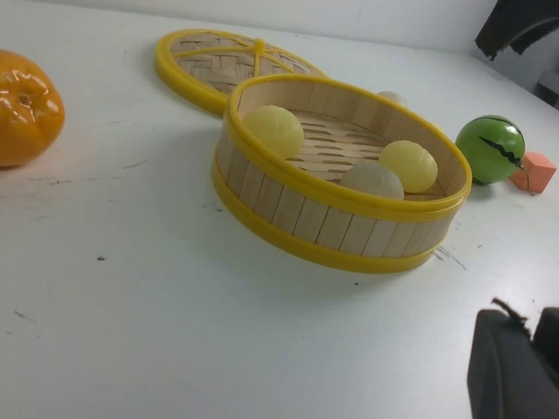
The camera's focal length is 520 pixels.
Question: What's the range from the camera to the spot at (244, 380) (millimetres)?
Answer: Around 297 mm

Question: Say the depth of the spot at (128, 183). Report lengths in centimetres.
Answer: Around 42 cm

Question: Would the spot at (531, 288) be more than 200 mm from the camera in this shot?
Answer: Yes

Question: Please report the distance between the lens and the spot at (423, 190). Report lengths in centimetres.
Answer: Around 46 cm

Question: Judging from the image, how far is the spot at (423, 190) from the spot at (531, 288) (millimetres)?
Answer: Around 128 mm

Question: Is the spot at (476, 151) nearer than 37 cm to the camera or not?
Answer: No

